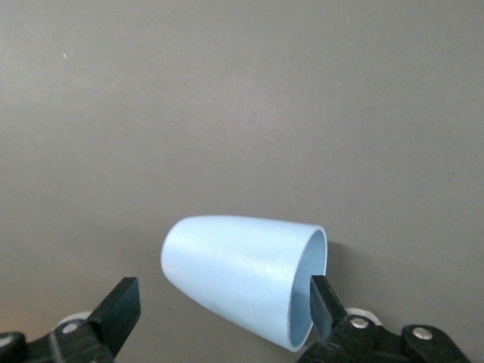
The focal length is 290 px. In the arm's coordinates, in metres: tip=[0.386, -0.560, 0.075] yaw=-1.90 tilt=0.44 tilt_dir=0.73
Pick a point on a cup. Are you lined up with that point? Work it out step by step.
Cup: pixel (246, 268)
Spot straight below the gripper: (232, 292)
Offset right in the picture ≈ 0.010 m
Offset up in the picture ≈ 0.014 m
Picture right, in the arm's axes = (cos(yaw), sin(yaw)) = (cos(-1.90), sin(-1.90)) = (-0.323, -0.946)
Picture up, in the arm's axes = (-sin(yaw), cos(yaw)) = (0.946, -0.323)
Move = offset right * picture right + offset up * picture up = 0.010 * (-0.323, -0.946) + 0.014 * (0.946, -0.323) = (0.010, -0.014) m
New position = tip + move = (0.386, -0.560) + (0.010, -0.014) = (0.396, -0.574) m
Distance to move = sqrt(0.010^2 + (-0.014)^2) = 0.017 m
Lined up (within 0.02 m)? 0.017 < 0.02, so yes
